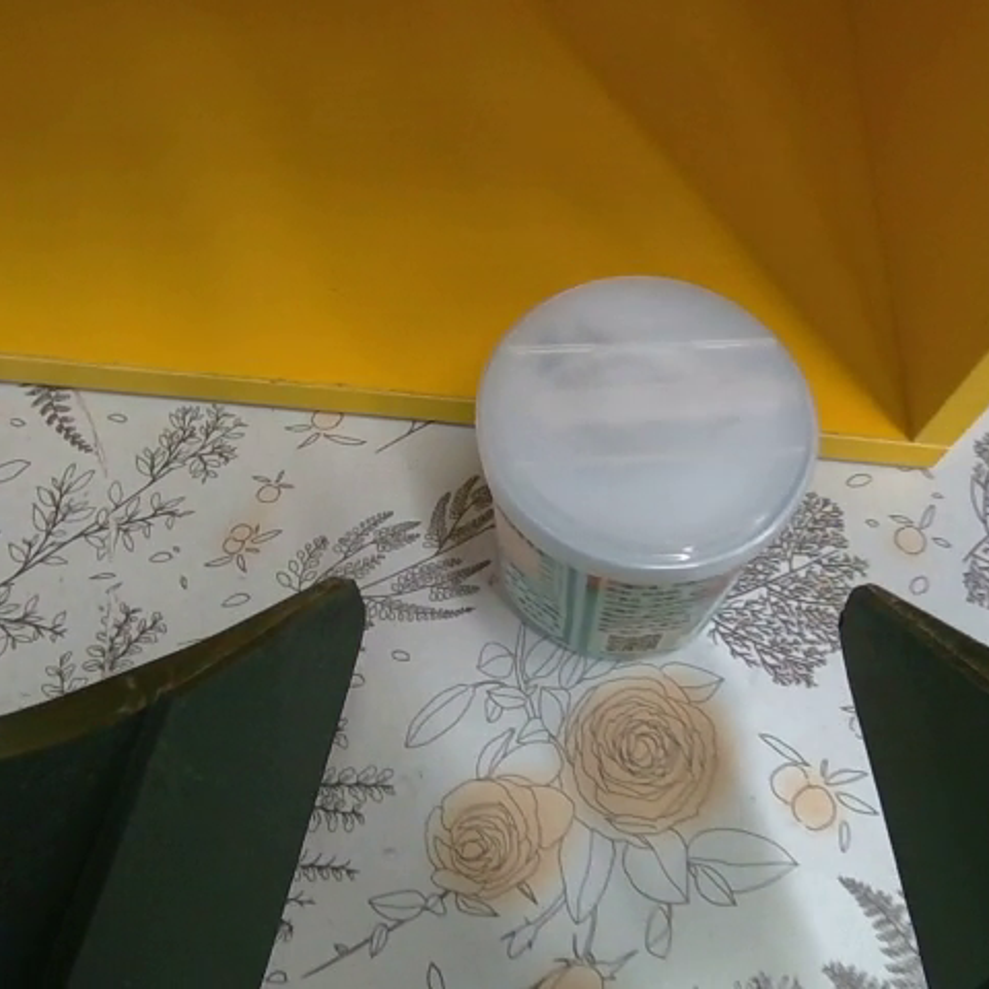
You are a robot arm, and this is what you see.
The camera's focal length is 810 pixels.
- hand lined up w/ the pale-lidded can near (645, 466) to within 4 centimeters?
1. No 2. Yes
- 2.
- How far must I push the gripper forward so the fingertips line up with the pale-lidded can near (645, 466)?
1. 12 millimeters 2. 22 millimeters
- 2.
